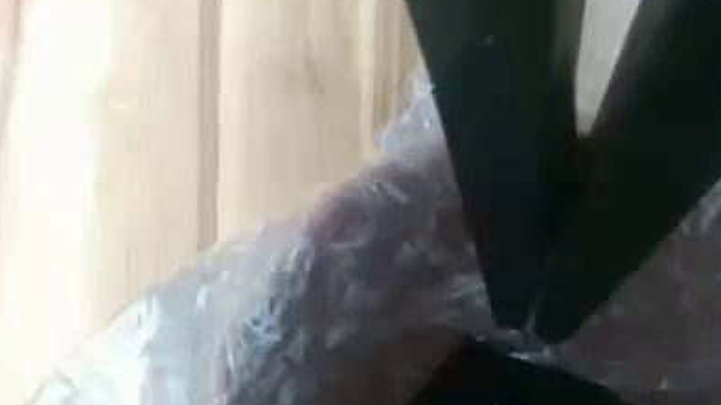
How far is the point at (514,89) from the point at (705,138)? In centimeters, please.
2.0 centimeters

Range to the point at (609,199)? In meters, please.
0.067 meters

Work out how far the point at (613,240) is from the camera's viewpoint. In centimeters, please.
7.1 centimeters

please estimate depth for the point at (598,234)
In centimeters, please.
7.1 centimeters

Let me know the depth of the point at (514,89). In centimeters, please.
6.3 centimeters

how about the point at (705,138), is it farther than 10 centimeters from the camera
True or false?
false

